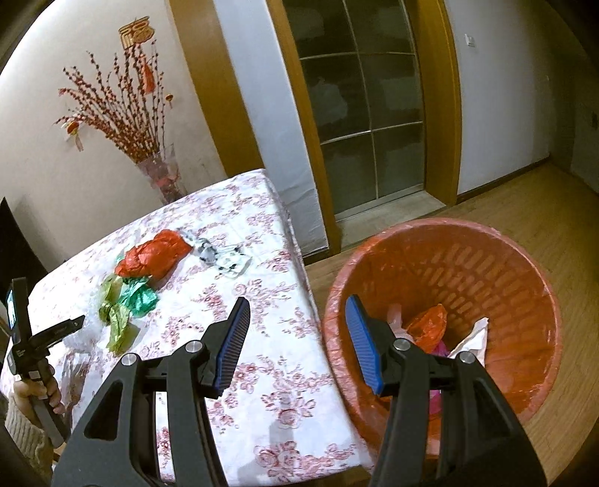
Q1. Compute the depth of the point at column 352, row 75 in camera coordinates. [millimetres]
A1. 1035mm

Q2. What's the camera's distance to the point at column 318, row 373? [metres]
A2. 0.165m

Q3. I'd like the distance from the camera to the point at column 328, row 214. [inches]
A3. 46.5in

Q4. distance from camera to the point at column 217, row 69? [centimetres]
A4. 65.0cm

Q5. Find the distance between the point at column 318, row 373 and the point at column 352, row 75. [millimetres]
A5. 1407mm

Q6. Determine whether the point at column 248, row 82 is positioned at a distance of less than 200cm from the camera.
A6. yes

